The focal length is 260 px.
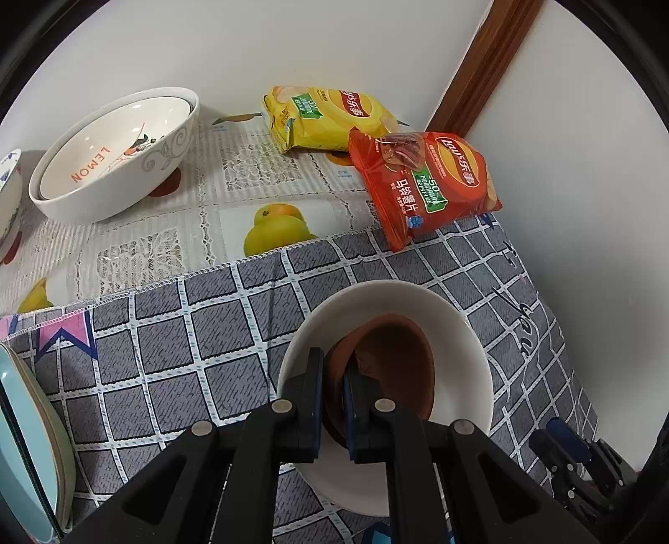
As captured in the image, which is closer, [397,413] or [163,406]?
[397,413]

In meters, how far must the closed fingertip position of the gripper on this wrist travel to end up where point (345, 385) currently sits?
0.039

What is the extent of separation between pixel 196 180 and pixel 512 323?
34.3cm

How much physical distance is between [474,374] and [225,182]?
0.258 m

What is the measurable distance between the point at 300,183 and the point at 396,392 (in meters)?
0.204

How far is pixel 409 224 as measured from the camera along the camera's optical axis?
0.200 meters

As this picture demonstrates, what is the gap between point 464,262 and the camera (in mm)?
244

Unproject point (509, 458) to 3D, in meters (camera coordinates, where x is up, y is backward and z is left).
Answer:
(-0.047, -0.048, -0.051)

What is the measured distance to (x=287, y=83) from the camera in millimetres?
271

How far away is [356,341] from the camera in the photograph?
0.359 ft

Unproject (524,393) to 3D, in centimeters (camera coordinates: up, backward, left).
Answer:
(-10.4, -19.0, -19.6)

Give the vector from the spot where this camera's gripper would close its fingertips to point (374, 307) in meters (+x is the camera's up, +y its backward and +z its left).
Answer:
(0.026, -0.010, -0.024)

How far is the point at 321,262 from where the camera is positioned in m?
0.194

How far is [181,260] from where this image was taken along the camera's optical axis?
6.65 inches

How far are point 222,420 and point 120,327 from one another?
0.098 m

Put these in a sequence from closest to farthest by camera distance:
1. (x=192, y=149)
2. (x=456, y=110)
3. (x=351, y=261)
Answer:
(x=351, y=261) < (x=192, y=149) < (x=456, y=110)

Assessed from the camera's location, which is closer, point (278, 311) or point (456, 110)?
point (278, 311)

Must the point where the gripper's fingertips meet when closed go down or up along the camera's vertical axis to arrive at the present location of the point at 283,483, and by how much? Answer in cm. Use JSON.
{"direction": "down", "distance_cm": 8.2}

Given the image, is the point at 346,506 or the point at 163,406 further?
the point at 163,406

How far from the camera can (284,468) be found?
128 mm

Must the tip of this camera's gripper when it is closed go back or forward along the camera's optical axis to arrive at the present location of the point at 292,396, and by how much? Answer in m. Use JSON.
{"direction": "back", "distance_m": 0.045}

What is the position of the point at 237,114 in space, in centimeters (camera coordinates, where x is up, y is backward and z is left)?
(24.7, -28.1, 13.0)

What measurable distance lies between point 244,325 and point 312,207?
4.70 inches

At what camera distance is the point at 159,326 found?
0.146 metres

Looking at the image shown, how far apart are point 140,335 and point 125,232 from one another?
95 mm

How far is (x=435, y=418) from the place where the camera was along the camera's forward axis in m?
0.138

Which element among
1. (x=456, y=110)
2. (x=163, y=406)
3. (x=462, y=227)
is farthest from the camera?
(x=456, y=110)
